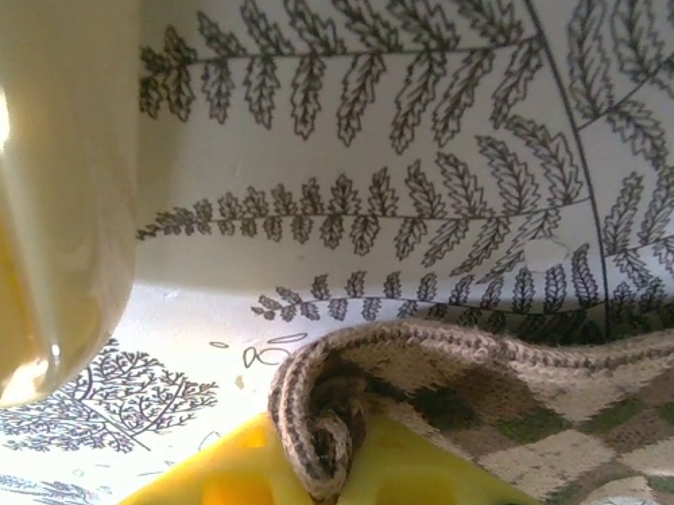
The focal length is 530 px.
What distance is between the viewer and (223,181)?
0.199 feet

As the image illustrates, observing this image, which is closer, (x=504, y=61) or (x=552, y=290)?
(x=504, y=61)

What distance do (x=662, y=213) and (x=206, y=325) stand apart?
0.067 meters

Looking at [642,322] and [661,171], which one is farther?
[642,322]

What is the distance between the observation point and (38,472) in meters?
0.136

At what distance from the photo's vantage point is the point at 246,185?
6.1 cm

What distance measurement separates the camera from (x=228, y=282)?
7.5cm

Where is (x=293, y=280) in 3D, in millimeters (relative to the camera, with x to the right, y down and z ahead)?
(-6, 4, 75)

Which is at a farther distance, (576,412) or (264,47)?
(576,412)

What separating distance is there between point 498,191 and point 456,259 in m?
0.013

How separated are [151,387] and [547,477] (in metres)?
0.082

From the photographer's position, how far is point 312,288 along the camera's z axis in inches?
3.05

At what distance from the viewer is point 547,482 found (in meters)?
0.110

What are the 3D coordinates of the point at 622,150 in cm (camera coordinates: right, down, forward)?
(3.2, -1.1, 6.0)

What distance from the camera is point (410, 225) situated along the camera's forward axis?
0.068m

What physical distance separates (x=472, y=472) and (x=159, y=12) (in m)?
0.066

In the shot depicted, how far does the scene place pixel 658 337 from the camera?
8.2cm

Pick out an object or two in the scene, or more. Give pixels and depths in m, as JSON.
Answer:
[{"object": "argyle sock", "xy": [557, 401], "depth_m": 0.089}]
